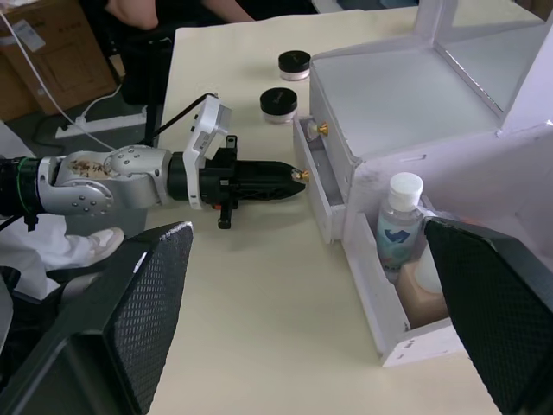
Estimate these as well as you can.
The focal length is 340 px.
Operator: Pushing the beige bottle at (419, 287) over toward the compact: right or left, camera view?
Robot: Left.
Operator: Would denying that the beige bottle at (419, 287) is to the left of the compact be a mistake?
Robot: No.
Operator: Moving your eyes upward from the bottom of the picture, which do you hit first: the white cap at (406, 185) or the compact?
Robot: The white cap.
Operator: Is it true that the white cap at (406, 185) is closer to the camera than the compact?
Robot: Yes.
